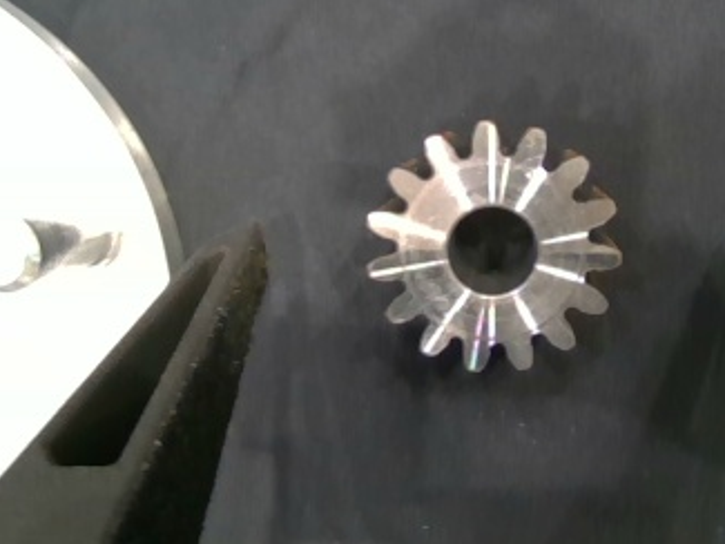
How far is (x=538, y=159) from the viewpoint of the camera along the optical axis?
0.390ft

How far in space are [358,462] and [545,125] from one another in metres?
0.082

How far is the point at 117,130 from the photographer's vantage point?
14.7 centimetres

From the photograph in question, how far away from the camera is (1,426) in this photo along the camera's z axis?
166 millimetres

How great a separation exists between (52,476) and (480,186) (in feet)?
0.243

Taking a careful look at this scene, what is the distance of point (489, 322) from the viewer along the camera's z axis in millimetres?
126

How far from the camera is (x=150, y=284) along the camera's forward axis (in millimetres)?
152

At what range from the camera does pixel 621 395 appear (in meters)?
0.144

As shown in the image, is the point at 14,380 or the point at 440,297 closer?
the point at 440,297

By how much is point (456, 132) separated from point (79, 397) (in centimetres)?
8.3

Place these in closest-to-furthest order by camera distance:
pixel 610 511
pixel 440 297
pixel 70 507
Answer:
pixel 70 507
pixel 440 297
pixel 610 511

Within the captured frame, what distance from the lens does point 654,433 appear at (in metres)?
0.144

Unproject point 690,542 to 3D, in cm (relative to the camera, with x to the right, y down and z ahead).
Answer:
(7.0, 5.8, 14.7)

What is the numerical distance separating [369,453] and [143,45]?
95 mm

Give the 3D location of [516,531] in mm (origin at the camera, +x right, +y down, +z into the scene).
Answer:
(34, 57, 155)

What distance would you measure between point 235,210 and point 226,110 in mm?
20

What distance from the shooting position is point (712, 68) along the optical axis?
128mm

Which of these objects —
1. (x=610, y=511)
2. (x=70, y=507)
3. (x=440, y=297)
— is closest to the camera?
(x=70, y=507)

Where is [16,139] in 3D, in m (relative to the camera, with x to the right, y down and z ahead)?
(-0.066, -0.026, 0.149)

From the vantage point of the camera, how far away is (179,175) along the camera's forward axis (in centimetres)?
15.3

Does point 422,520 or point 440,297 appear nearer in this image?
point 440,297

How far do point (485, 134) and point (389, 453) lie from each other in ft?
0.243

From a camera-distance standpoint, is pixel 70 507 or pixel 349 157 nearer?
pixel 70 507
